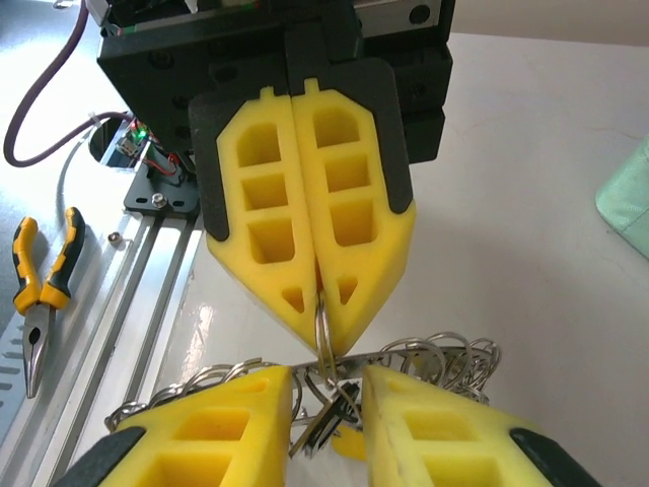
(1) Find out if point (x=387, y=60) is farther than 10 inches from the camera
Solution: No.
(2) Find out if point (x=131, y=144) is farther than 6 inches from the camera
Solution: Yes.
(3) Find out if point (x=618, y=125) is farther than 10 inches from the camera
Solution: Yes.
(4) Find out if point (x=212, y=413) is farther than 4.2 inches from the camera
Solution: No.
(5) Find out if point (x=383, y=446) is farther than 6 inches from the camera
Solution: No.
(6) Find out if point (x=268, y=130) is farther than 6.9 inches from the camera
Solution: No.
(7) So how far is point (x=118, y=307) from point (x=383, y=446)? Answer in inches.
Solution: Roughly 12.0 inches.
(8) For this image, determine the depth of point (x=118, y=307). Answer in inches.
Solution: Roughly 12.4 inches.
